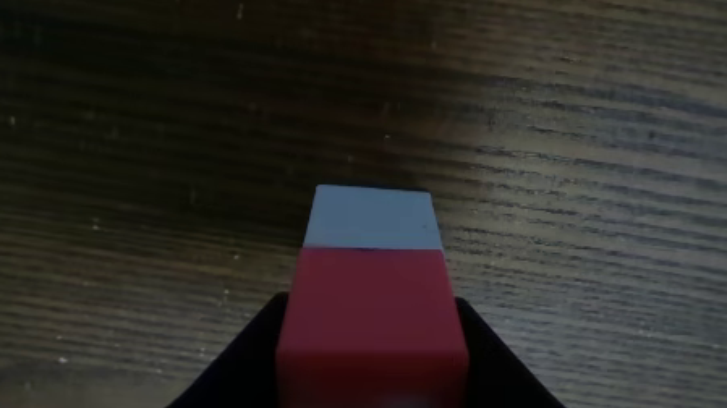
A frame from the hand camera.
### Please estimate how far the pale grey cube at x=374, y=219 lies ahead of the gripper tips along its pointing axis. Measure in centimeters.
Roughly 1.6cm ahead of the tips.

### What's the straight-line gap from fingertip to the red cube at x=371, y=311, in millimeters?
The gap is 20mm.

